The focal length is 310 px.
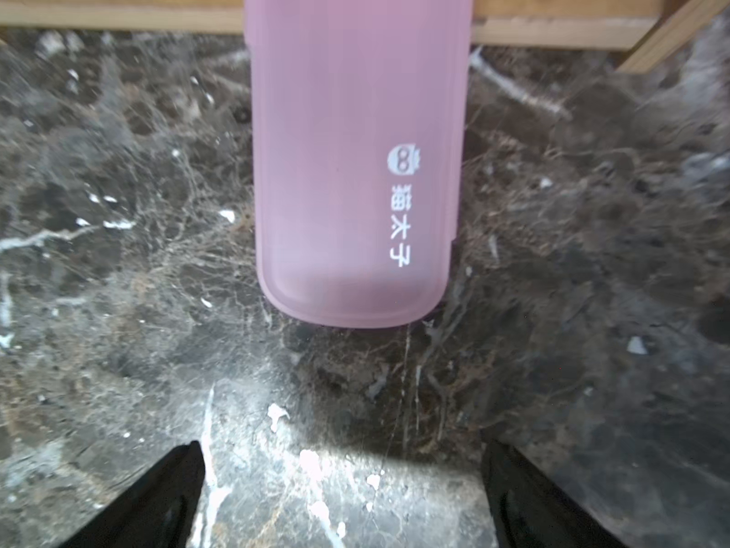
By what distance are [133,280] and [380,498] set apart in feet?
0.50

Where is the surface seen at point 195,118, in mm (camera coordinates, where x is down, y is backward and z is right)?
(-72, -146, -84)

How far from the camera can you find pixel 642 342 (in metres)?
0.13

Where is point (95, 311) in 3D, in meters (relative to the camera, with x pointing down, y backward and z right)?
(0.018, -0.146, -0.140)

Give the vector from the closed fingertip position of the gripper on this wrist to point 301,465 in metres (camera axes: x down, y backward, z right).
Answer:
(0.028, -0.040, -0.021)

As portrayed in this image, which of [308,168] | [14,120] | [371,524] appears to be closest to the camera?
[308,168]

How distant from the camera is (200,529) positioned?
13.6cm

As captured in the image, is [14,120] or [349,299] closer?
[349,299]

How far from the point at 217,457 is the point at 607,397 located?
167mm

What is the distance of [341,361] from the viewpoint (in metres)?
0.14

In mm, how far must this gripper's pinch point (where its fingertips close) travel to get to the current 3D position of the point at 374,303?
49

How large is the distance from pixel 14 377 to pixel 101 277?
74 millimetres

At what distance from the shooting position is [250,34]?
0.360 feet

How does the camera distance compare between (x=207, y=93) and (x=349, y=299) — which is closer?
(x=349, y=299)

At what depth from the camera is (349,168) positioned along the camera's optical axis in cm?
11.0

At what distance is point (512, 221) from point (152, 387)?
18.0 centimetres

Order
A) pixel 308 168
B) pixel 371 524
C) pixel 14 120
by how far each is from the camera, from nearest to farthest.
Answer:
pixel 308 168 → pixel 371 524 → pixel 14 120

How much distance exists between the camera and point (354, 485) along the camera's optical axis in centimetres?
13.2

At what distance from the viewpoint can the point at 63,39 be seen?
0.15 meters

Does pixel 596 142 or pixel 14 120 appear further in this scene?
pixel 14 120

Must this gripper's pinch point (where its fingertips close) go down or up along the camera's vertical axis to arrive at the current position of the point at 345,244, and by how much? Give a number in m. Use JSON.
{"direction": "up", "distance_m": 0.062}

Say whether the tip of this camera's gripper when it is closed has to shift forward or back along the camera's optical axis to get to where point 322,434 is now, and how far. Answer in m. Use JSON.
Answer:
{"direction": "forward", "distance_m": 0.040}

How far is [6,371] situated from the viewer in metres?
0.15

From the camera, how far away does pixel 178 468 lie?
0.252ft

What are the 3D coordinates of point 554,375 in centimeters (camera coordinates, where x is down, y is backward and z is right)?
(3.8, -12.9, 7.4)

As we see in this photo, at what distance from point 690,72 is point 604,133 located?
35 millimetres

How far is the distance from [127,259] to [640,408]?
0.23 metres
